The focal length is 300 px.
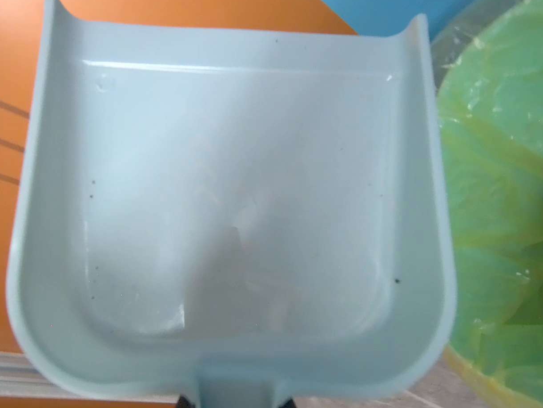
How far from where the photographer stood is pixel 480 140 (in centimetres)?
23.3

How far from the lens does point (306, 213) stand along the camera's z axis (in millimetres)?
115

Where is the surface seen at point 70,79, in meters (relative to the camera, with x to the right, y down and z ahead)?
(-0.076, -0.044, 0.106)

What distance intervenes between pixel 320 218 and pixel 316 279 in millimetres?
21

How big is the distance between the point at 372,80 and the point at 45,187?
0.127 metres

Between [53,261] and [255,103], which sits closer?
[53,261]

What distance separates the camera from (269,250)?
110mm

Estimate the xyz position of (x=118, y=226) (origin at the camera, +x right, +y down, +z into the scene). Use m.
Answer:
(-0.056, 0.008, 0.102)

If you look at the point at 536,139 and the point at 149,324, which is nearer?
the point at 149,324

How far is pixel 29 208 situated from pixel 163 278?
0.150 ft

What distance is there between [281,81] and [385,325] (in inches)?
3.67

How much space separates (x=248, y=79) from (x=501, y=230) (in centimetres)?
20.9

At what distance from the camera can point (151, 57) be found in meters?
0.115

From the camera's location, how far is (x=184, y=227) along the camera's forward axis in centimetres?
10.7

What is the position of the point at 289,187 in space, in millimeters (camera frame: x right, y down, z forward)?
(6, -6, 117)

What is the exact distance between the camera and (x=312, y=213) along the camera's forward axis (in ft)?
0.380

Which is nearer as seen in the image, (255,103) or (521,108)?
(255,103)

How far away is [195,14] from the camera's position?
25.6 cm

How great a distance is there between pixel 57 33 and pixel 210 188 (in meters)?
0.076

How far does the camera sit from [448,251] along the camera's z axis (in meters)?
0.091

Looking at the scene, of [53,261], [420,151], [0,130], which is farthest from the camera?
[0,130]

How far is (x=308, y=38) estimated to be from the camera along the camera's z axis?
127 mm

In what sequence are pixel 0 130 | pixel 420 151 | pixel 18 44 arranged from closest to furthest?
pixel 420 151, pixel 18 44, pixel 0 130
